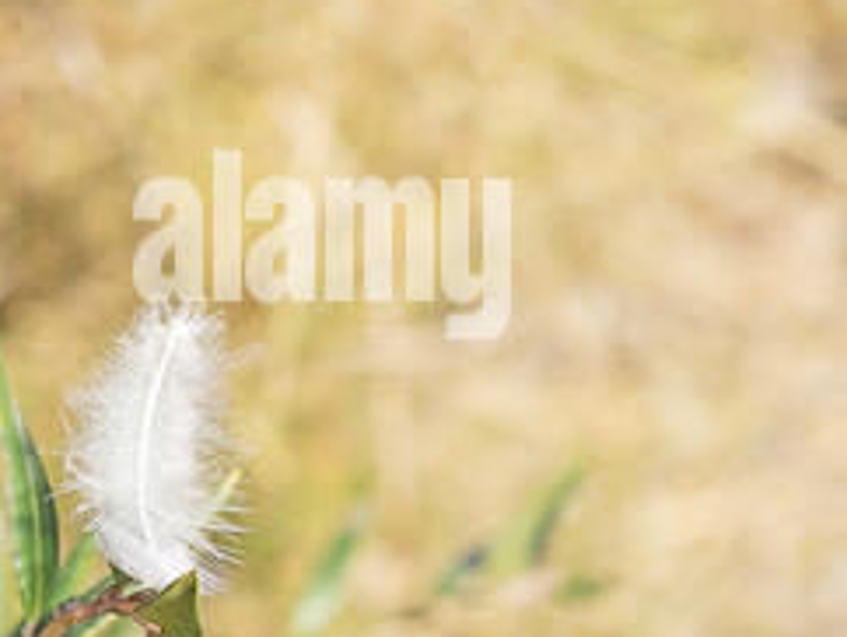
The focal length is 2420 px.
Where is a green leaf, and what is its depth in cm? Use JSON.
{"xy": [15, 463], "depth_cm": 33.5}
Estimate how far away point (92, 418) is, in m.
0.331
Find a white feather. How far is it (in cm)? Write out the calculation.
Position in the image: (155, 449)
Edges: (155, 586), (162, 306)
Size in pixels = √((162 − 155)² + (586 − 306)²) = 280 px
Real size ≈ 3.8 cm
Distance from the camera = focal length × real size / size in pixels = 2420 × 3.8 / 280 = 32.8 cm
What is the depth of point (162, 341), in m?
0.328
